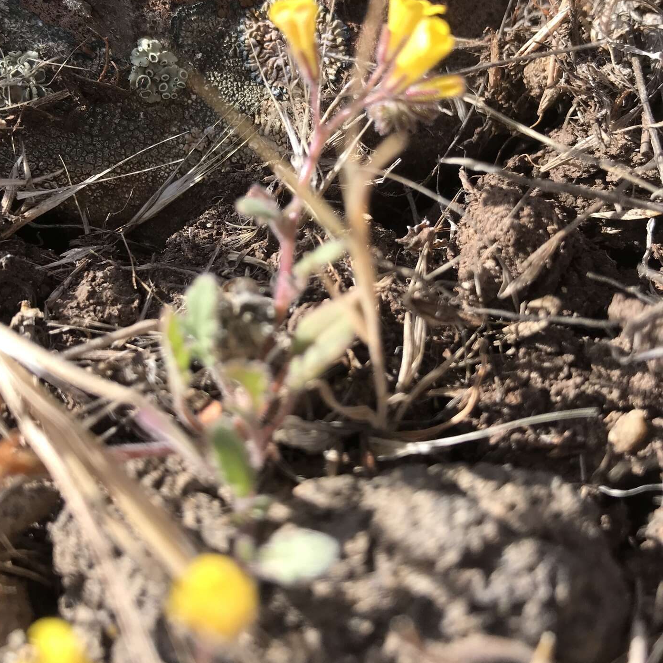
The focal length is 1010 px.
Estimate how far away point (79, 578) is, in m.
0.115
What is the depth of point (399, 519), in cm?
11.0
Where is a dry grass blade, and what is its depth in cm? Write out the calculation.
Location: (469, 436)
Edges: (374, 453), (596, 411)
Size in the image = sqrt((596 - 374)**2 + (453 - 411)**2) = 226 px
Actual size ~ 2.8 cm
Distance = focal length * actual size / size in the image = 1010 * 2.8 / 226 = 12.5 cm
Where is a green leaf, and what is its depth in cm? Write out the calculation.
Location: (203, 317)
Edges: (202, 274), (206, 366)
Size in the image = sqrt((206 - 202)**2 + (366 - 274)**2) = 92 px
Actual size ~ 1.1 cm
Distance = focal length * actual size / size in the image = 1010 * 1.1 / 92 = 12.1 cm
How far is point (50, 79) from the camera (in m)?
0.159
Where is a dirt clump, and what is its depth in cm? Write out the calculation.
Location: (527, 249)
Edges: (465, 213), (609, 294)
Size in the image = sqrt((609 - 465)**2 + (294 - 213)**2) = 165 px
Actual size ~ 2.4 cm
Distance = focal length * actual size / size in the image = 1010 * 2.4 / 165 = 14.7 cm
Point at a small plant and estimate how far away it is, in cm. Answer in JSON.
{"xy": [372, 97], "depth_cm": 12.7}
